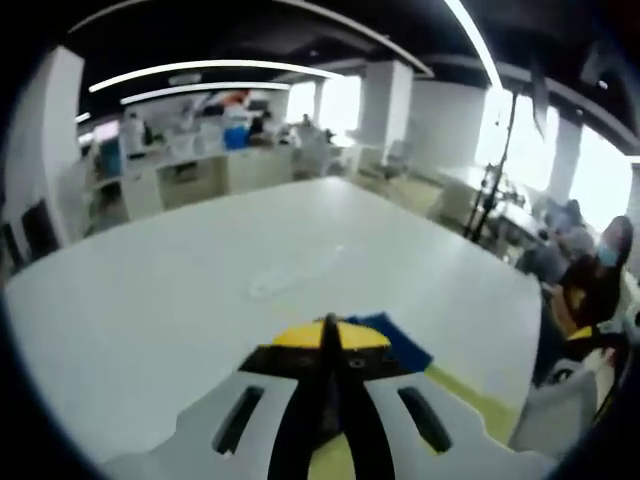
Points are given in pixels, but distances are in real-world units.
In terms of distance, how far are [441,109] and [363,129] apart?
1.896 meters

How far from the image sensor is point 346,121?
476.7 cm

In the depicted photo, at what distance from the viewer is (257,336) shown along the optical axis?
0.328m

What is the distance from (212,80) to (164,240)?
19.726 feet

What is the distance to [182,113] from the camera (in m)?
4.081

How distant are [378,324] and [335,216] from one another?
46.2 centimetres

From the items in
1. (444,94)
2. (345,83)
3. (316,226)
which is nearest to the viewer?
(316,226)

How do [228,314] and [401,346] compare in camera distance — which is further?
[228,314]

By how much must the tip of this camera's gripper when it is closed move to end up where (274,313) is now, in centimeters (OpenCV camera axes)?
(-9.9, 10.3, 25.4)

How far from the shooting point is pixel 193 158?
1691 mm

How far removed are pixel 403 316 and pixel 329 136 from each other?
309.6 centimetres

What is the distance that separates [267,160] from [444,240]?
2.043 metres

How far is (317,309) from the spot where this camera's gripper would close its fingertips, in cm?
29.5

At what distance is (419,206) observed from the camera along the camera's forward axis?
3138mm

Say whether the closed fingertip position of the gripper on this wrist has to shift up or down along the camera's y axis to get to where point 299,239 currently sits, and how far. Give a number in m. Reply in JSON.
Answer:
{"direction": "up", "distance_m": 0.033}

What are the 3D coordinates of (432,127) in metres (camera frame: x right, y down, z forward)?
(2.350, -2.374, 3.949)

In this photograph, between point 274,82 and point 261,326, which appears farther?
point 274,82

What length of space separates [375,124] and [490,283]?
4.239 metres

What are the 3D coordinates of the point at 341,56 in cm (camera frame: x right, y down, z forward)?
(30.6, -395.9, 355.5)

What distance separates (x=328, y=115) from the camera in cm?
507.6

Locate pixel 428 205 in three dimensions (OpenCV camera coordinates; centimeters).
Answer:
(166.5, -45.9, 323.6)

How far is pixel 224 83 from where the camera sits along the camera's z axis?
4.219 meters

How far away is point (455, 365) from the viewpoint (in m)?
0.284

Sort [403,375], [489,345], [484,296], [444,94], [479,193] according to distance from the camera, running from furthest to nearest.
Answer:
[444,94], [479,193], [484,296], [489,345], [403,375]

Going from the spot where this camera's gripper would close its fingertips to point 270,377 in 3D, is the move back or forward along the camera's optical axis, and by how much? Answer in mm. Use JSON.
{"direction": "back", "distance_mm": 66}

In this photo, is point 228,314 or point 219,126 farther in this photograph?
point 219,126

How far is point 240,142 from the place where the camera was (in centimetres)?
205.1
